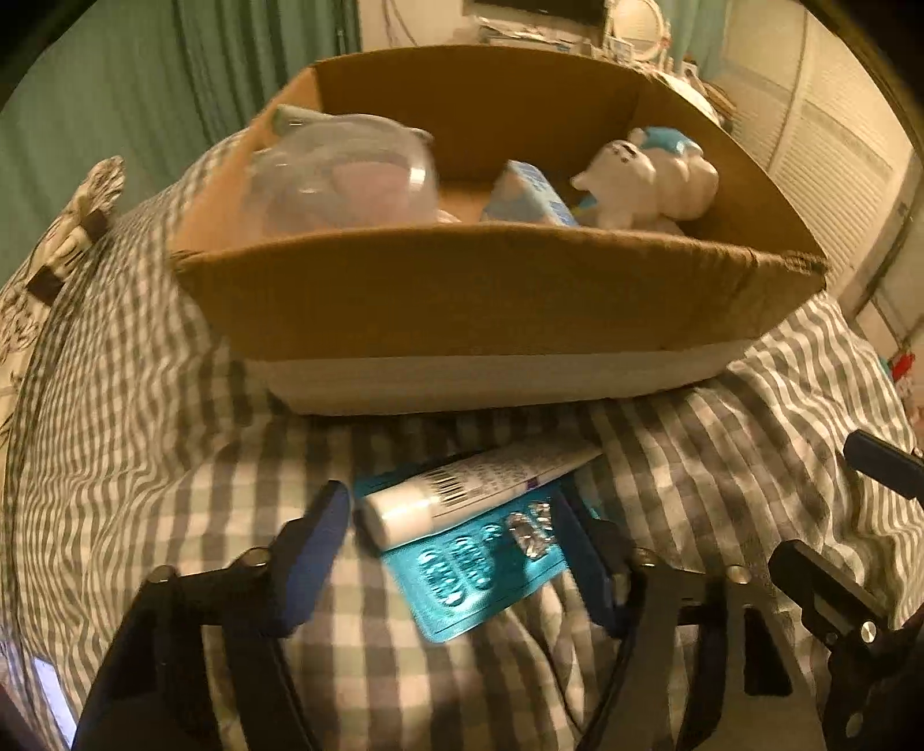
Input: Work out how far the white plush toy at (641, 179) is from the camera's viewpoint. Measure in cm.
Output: 11.3 cm
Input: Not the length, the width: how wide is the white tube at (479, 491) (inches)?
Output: 0.8 in
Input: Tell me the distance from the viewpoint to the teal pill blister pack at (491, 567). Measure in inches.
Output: 4.6 in
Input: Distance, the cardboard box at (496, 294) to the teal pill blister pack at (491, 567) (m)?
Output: 0.094 m
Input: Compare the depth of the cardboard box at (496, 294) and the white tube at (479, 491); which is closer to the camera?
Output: the cardboard box
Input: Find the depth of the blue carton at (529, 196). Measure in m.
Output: 0.141 m
